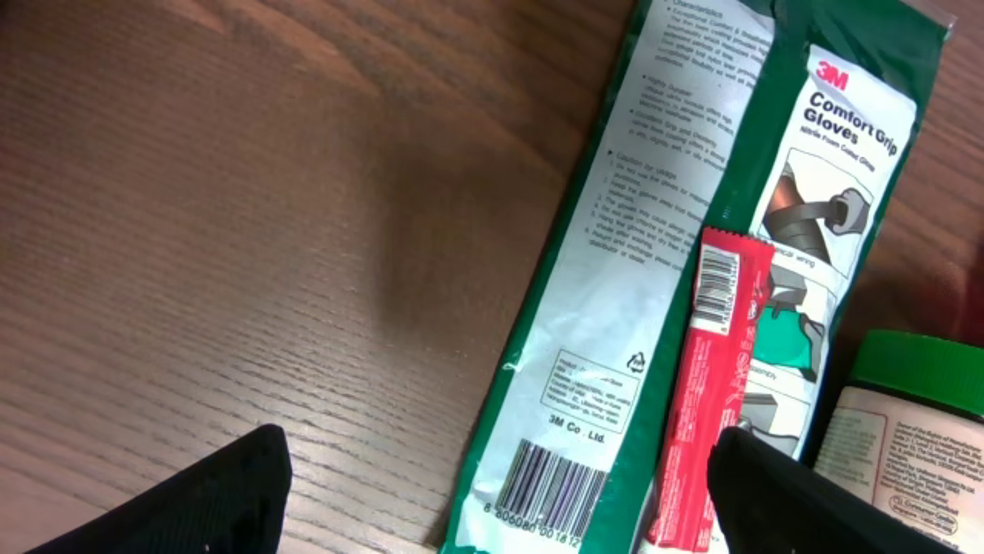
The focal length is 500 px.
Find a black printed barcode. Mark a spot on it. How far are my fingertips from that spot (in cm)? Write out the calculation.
Where the fingertips would meet: pixel (491, 454), depth ≈ 9.5 cm
Black printed barcode: pixel (551, 490), depth ≈ 19.1 cm
Ahead = object depth − fingertip depth = 19.1 − 9.5 = 9.6 cm
Right of the fingertips ≈ 2.2 cm
Down from the fingertips ≈ 4.8 cm
Straight-line distance = √(ahead² + right² + down²) = √(9.6² + 2.2² + 4.8²) = 11.0 cm
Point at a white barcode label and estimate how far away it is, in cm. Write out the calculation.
Position in the image: (718, 262)
Opposite edges: (710, 331), (721, 250)
Size in the image = √((721 − 710)² + (331 − 250)²) = 82 px
Actual size ≈ 3.2 cm
Distance from the camera = focal length × actual size ÷ size in the image = 500 × 3.2 ÷ 82 = 19.5 cm
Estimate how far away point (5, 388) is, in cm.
17.7
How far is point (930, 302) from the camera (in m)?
0.228
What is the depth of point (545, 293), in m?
0.194
